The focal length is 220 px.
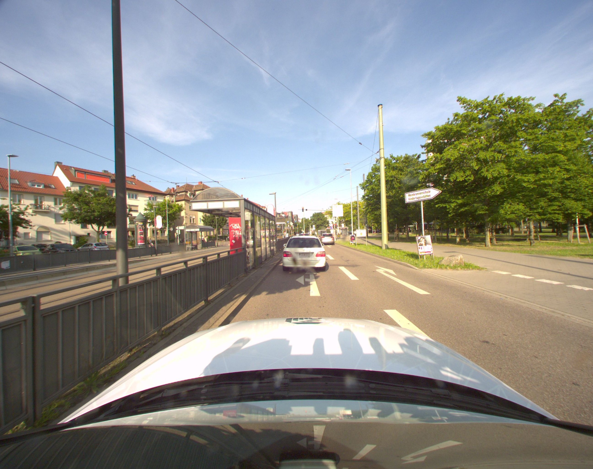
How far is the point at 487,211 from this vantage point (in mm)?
14520

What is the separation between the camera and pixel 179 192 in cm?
6518

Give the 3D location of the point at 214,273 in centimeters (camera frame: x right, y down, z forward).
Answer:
(-194, 89, 497)

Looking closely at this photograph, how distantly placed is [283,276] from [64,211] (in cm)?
5417

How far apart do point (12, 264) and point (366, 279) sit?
53.1 feet

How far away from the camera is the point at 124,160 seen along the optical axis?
106 inches

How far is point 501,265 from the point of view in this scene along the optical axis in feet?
28.0

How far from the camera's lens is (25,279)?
8778 millimetres

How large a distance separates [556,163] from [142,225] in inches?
1698

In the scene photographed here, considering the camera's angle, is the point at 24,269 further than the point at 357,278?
Yes

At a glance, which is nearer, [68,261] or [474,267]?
[474,267]

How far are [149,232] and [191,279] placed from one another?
5866cm

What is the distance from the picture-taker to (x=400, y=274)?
8207mm

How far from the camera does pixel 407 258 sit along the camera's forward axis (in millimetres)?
11389

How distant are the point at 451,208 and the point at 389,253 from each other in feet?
17.9

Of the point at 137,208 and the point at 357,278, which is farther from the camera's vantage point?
the point at 137,208

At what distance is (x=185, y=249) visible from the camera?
84.2 ft

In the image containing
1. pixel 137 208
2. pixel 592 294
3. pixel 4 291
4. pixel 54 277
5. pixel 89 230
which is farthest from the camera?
pixel 137 208

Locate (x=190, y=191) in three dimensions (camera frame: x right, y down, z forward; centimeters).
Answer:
(-3251, -1214, 6541)

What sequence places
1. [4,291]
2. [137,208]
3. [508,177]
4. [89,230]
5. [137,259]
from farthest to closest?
1. [137,208]
2. [89,230]
3. [137,259]
4. [508,177]
5. [4,291]

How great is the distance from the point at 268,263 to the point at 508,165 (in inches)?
562

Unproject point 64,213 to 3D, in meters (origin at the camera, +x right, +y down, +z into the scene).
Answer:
(-43.41, -3.63, 40.73)

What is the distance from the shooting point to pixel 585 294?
15.8ft
